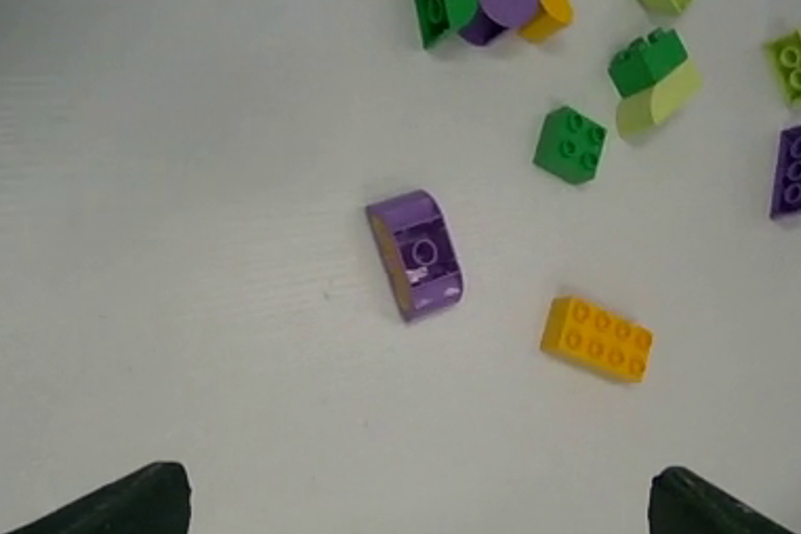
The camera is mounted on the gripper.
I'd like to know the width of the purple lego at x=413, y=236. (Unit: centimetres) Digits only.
3.6
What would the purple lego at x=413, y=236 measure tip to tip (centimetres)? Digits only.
6.0
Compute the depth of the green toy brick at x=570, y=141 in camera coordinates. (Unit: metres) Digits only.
0.454
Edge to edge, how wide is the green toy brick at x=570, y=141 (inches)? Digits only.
1.4
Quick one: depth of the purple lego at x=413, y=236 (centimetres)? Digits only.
41.7
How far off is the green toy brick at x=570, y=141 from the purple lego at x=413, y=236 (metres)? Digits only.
0.110
